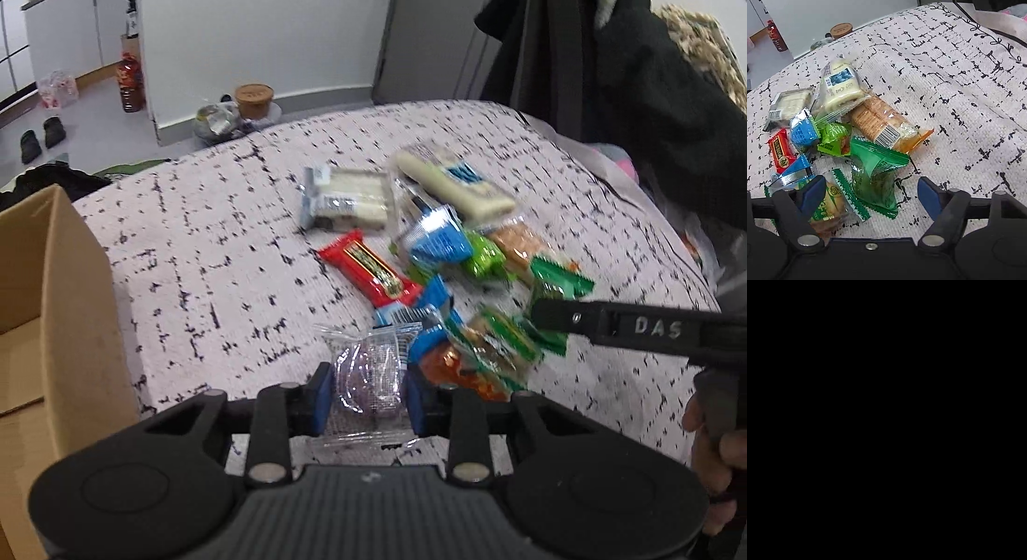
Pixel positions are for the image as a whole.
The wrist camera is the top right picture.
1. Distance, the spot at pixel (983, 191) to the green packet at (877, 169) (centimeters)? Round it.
Best guess: 9 centimeters.
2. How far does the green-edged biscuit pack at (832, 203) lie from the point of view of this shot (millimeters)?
Close to 172 millimeters.
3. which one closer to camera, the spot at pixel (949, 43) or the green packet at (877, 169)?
The green packet at (877, 169) is closer.
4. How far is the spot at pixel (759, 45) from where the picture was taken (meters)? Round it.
Around 1.76 meters.
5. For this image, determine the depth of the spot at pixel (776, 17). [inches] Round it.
I'd say 40 inches.
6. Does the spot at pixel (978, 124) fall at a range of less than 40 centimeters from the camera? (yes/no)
Yes.
